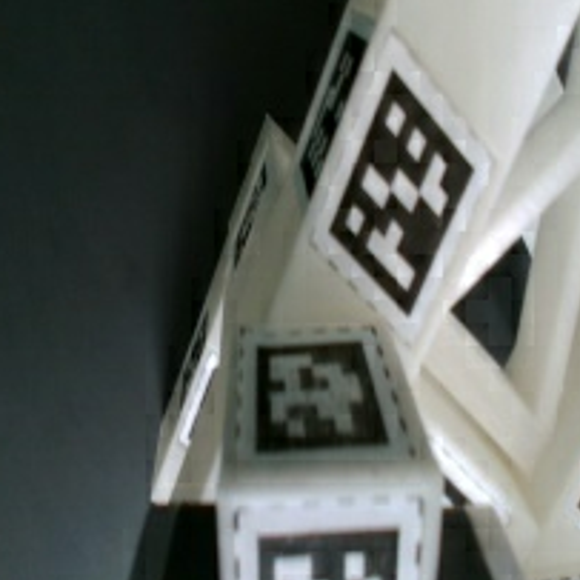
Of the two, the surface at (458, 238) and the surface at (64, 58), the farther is the surface at (64, 58).
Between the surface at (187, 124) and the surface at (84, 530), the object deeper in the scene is the surface at (84, 530).
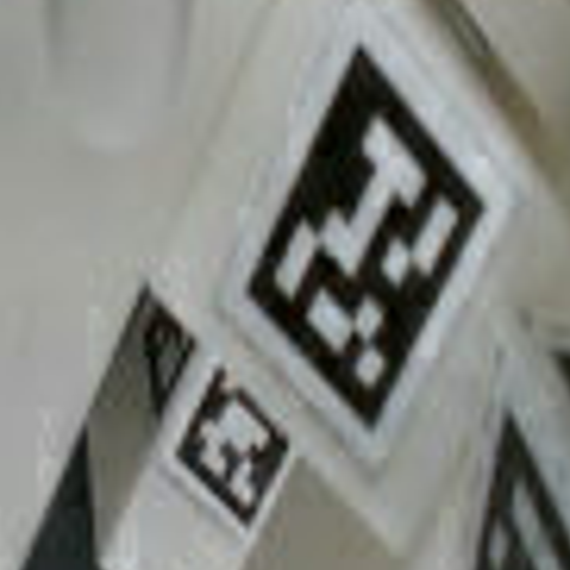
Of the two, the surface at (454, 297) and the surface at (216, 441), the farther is the surface at (216, 441).
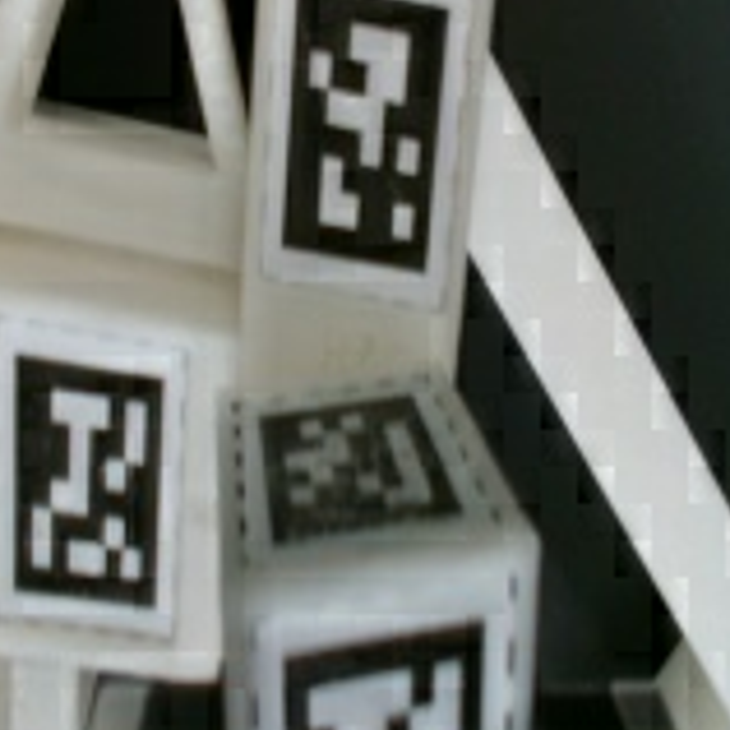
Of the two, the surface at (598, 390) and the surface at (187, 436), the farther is the surface at (598, 390).
